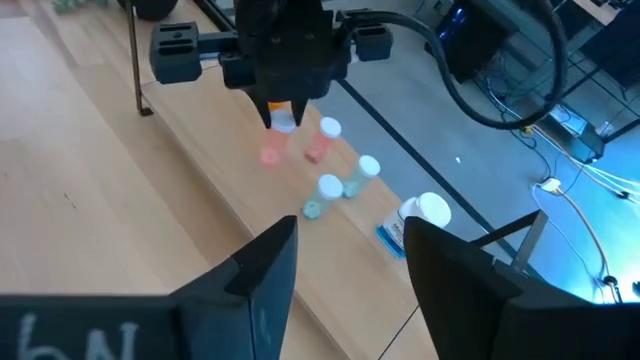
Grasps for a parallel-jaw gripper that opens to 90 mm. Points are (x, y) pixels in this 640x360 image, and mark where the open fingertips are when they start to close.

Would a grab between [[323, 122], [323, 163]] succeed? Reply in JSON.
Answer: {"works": true}

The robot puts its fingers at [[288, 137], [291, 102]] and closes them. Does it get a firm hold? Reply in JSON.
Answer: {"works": false, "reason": "misses"}

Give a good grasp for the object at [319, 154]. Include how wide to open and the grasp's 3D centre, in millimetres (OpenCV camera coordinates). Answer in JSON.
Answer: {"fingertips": [[305, 131], [338, 151]], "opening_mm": 47, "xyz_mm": [3, -45, 400]}

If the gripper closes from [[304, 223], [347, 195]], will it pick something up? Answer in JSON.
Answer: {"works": true}

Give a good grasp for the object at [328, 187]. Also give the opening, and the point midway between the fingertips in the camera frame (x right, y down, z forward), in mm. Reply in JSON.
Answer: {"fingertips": [[302, 186], [338, 213]], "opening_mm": 49, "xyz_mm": [0, 23, 354]}

